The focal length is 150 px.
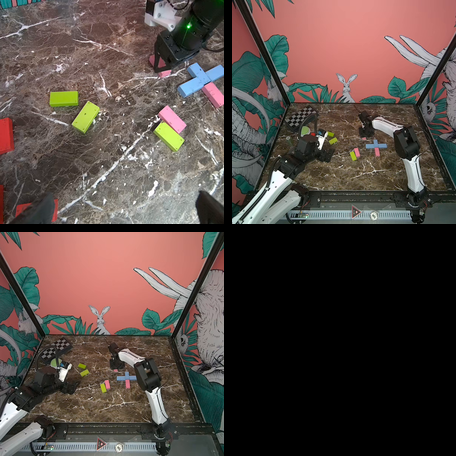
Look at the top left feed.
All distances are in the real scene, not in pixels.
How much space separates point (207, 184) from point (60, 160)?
299 millimetres

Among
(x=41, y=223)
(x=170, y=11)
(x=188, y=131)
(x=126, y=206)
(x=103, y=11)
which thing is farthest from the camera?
(x=103, y=11)

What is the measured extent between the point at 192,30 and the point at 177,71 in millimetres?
153

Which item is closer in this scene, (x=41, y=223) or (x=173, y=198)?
(x=41, y=223)

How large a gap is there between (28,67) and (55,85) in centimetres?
8.1

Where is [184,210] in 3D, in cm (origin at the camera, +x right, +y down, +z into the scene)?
(13.7, 17.5, 26.2)

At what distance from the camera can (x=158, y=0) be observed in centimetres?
30.0

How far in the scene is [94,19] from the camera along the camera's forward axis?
0.452 m

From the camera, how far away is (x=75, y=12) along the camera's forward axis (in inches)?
18.14

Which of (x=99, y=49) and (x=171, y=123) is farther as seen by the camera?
(x=99, y=49)

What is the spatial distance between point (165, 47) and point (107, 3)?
0.313 metres

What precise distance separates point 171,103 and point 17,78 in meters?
0.367

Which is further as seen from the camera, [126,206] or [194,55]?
[194,55]

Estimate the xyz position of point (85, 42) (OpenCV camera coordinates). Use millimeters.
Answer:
(-70, -177, 414)

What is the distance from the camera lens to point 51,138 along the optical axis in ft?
1.018

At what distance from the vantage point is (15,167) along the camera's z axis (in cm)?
28.8

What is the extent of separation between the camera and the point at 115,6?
0.479 m

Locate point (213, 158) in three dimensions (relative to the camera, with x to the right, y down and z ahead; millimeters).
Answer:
(220, 95, 300)

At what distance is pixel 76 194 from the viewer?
0.271 m

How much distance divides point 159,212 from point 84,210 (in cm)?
13.6

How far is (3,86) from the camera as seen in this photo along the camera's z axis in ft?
1.164

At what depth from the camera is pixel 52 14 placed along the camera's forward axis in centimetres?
45.3

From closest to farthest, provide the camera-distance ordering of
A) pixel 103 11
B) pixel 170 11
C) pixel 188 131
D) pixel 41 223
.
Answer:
pixel 41 223, pixel 170 11, pixel 188 131, pixel 103 11
